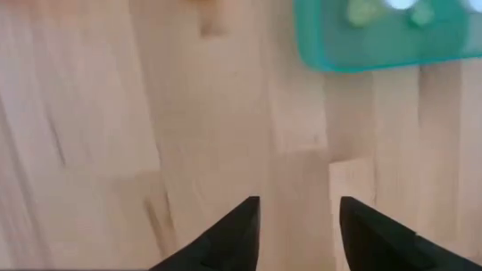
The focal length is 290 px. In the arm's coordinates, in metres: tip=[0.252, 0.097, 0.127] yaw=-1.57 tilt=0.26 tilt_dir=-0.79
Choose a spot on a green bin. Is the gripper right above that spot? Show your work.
Green bin: pixel (411, 34)
Where the gripper would land: (259, 154)
Offset right in the picture ≈ 0.132 m
Offset up in the picture ≈ 0.102 m
Picture right, in the arm's axes = (cos(yaw), sin(yaw)) = (cos(-1.57), sin(-1.57)) = (0.001, -1.000)
Picture up, in the arm's axes = (-sin(yaw), cos(yaw)) = (1.000, 0.001)
Move = offset right * picture right + offset up * picture up = 0.132 * (0.001, -1.000) + 0.102 * (1.000, 0.001) = (0.102, -0.132) m
Target = tip + move = (0.252, 0.097) + (0.102, -0.132) = (0.354, -0.035) m
Length of the move = sqrt(0.102^2 + (-0.132)^2) = 0.167 m
Lined up (within 0.02 m)? 0.167 >= 0.02, so no
